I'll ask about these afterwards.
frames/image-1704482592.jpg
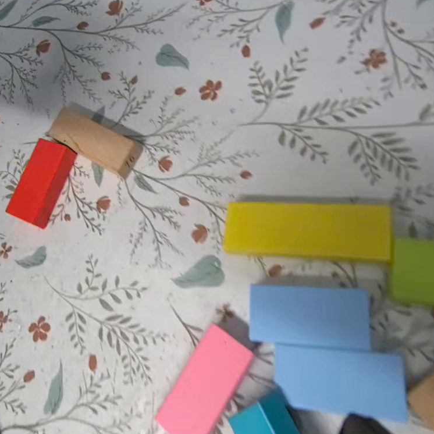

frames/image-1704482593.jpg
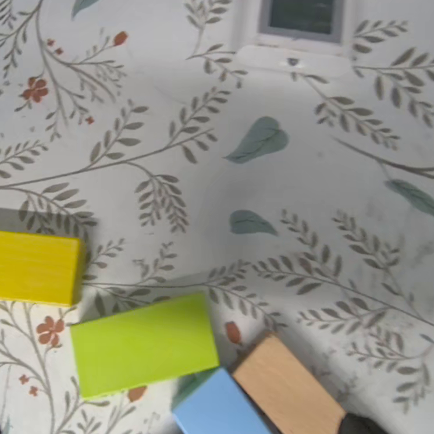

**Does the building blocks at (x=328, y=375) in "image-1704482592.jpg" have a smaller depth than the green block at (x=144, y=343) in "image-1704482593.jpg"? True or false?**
false

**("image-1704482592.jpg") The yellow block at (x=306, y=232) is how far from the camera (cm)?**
about 22.1 centimeters

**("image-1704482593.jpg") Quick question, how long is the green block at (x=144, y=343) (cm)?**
about 6.0 centimeters

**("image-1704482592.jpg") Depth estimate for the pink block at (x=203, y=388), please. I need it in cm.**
about 21.4 centimeters

